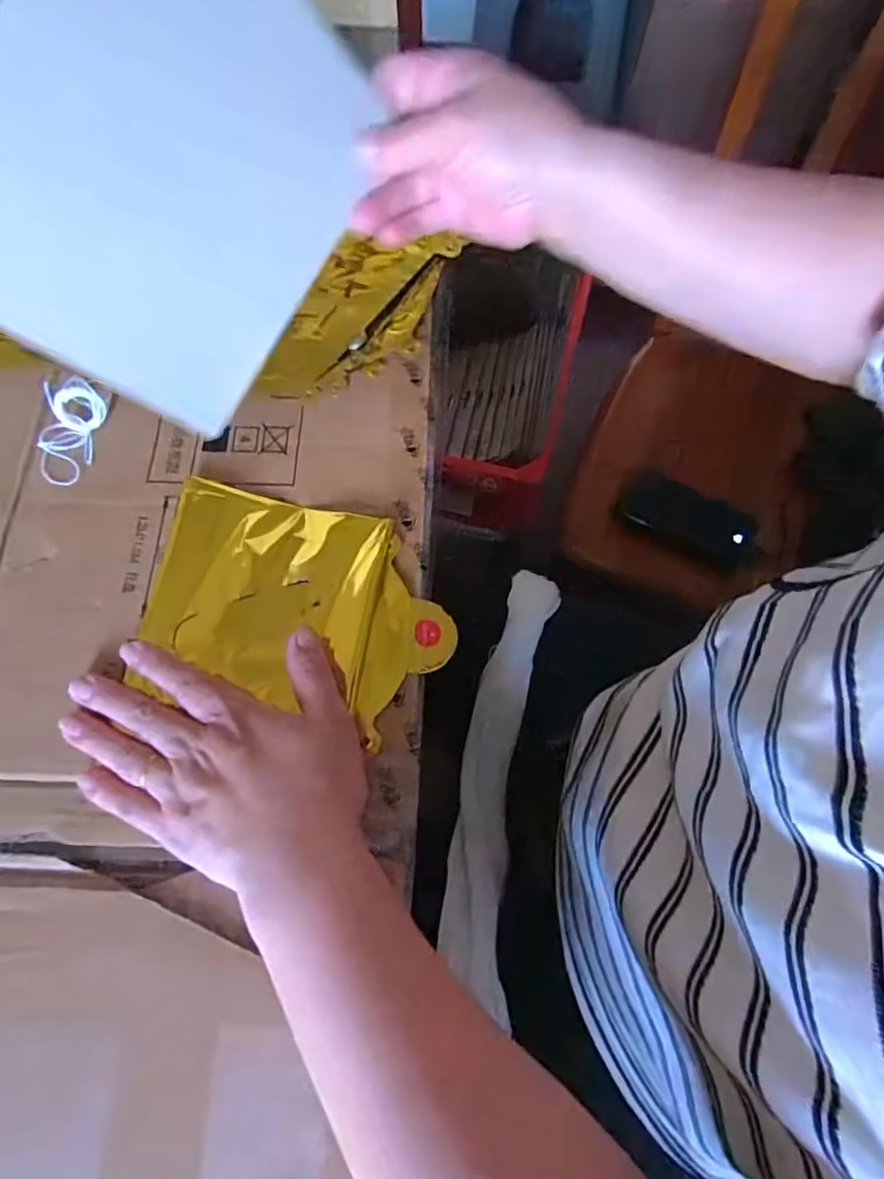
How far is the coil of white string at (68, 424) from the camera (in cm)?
35.6
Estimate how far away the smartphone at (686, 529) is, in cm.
70.3
